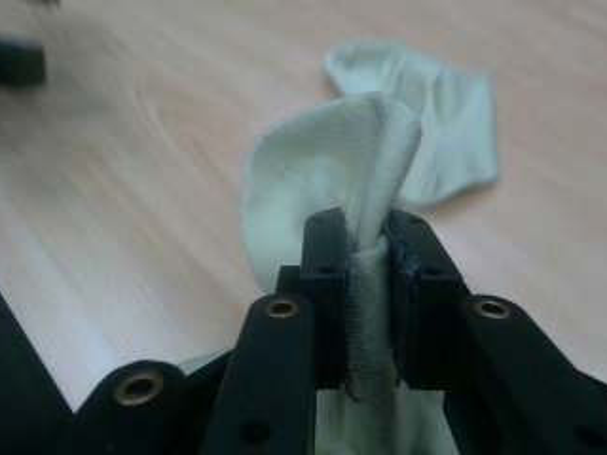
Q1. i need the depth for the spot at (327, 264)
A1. 0.079 metres.

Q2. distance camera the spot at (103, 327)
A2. 0.196 metres.

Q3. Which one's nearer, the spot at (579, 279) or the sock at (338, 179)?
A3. The sock at (338, 179).

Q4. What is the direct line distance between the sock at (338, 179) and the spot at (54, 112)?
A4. 0.241 metres.

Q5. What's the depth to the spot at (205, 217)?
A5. 0.226 metres.

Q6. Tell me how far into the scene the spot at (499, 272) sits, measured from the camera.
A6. 0.200 metres.

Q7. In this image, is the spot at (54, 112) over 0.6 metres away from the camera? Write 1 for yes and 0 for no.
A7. 0

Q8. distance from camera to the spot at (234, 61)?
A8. 0.293 metres.

